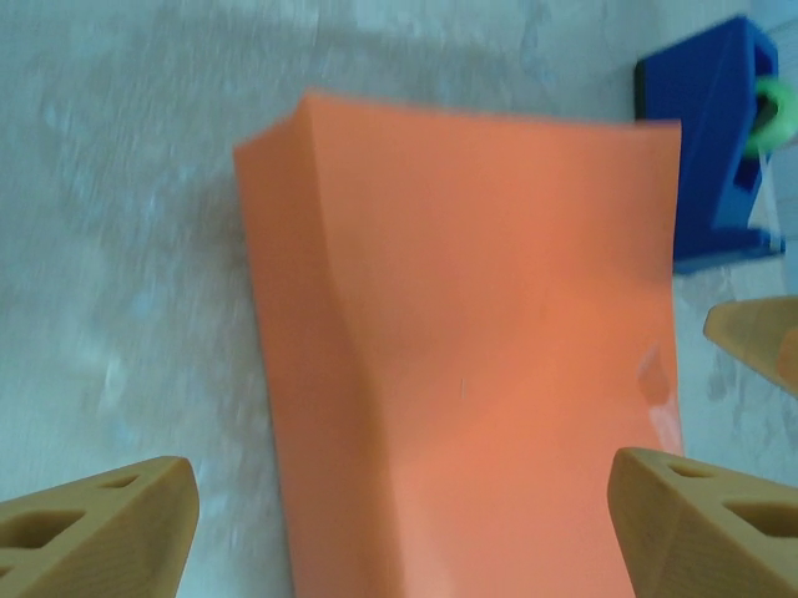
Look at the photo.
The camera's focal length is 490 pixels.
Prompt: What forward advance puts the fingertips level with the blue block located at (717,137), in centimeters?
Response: Approximately 24 centimeters.

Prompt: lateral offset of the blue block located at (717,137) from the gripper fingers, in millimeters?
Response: Maybe 196 millimeters to the right.

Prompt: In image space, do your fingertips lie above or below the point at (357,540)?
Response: In the photo, the fingertips are above the point at (357,540).

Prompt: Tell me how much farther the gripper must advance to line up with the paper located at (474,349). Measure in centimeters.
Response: Around 4 centimeters to go.

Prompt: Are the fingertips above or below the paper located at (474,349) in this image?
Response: The fingertips appear below the paper located at (474,349) in the image.

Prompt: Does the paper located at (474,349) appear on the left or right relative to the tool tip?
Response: Going by the photo, right.

